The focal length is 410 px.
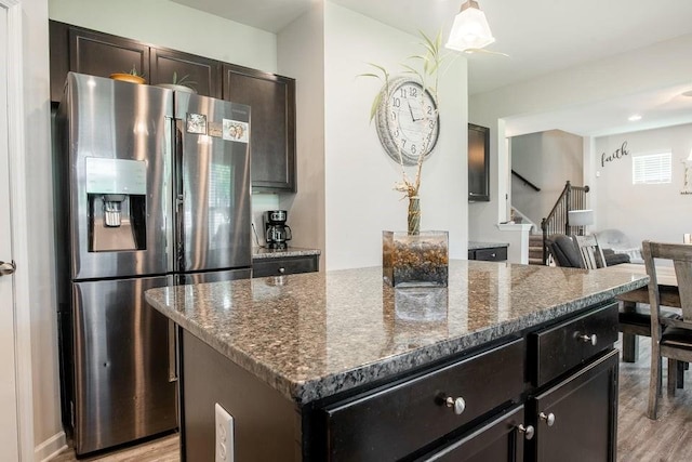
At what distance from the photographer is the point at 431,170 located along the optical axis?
3.76 m

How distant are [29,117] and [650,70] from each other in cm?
483

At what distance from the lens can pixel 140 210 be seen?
217cm

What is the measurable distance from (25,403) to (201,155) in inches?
57.7

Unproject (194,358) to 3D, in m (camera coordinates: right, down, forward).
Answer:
(-0.40, 0.34, 1.07)

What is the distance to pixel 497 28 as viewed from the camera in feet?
11.3

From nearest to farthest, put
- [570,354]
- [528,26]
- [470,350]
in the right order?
[470,350] → [570,354] → [528,26]

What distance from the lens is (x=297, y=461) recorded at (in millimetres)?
621

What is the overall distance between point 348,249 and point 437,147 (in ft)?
4.59

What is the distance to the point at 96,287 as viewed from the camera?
201 centimetres

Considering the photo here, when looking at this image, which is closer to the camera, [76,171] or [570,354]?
[570,354]

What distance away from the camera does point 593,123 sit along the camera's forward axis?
706cm

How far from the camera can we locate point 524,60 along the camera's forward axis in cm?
411

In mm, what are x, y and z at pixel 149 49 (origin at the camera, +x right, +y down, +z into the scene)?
(-1248, -1155, 2580)

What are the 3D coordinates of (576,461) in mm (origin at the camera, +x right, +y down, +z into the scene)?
(684, 682, 1201)

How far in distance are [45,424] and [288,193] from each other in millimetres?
2096

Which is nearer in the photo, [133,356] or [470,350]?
[470,350]

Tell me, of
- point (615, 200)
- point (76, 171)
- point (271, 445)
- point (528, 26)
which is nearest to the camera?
point (271, 445)

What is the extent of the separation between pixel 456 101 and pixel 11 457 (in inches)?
161

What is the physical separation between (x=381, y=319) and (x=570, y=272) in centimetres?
109

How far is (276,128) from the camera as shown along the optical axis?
3164mm

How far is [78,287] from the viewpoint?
197 cm
